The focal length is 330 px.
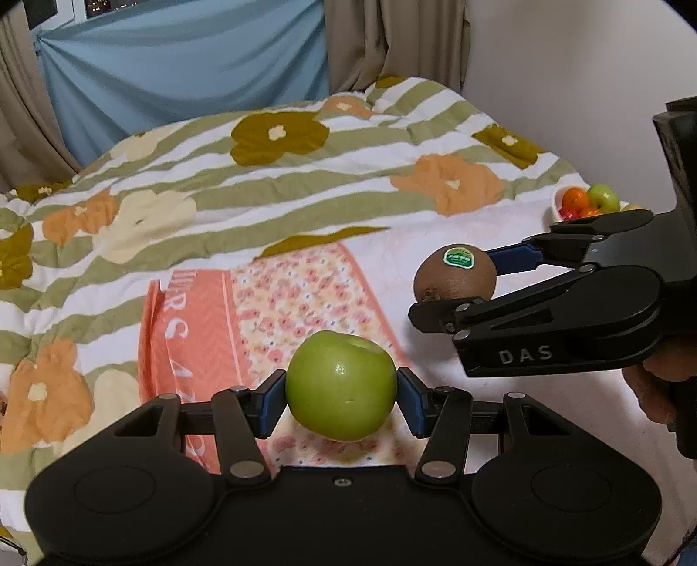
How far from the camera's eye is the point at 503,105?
1.048m

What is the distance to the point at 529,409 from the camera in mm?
86

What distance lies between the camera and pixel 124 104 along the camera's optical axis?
2.888 feet

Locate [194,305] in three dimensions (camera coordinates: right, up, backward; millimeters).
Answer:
(-121, -2, -246)

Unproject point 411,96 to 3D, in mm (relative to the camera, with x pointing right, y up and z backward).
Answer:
(230, 709, -938)

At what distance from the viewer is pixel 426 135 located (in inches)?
30.11

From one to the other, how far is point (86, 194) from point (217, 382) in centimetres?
90.8

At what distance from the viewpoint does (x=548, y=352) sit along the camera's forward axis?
0.314 ft

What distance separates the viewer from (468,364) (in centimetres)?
12.7

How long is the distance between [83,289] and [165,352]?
51.5 centimetres

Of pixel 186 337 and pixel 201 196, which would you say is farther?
pixel 201 196

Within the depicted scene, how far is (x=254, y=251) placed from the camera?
0.571 m

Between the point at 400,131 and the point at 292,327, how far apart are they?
0.724m

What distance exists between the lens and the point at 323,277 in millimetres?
271

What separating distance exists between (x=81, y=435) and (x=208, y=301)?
0.361m

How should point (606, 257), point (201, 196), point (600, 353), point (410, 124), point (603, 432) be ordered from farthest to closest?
point (410, 124)
point (201, 196)
point (603, 432)
point (606, 257)
point (600, 353)

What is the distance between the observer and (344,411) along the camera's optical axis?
0.122 m

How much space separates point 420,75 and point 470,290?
4.566 feet

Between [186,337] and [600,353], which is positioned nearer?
[600,353]

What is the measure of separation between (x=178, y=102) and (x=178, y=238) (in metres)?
0.852

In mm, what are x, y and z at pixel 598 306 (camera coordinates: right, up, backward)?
(87, -1, -86)

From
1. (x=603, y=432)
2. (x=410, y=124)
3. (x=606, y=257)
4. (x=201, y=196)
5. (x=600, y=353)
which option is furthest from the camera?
(x=410, y=124)

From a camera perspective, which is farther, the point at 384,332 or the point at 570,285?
the point at 384,332
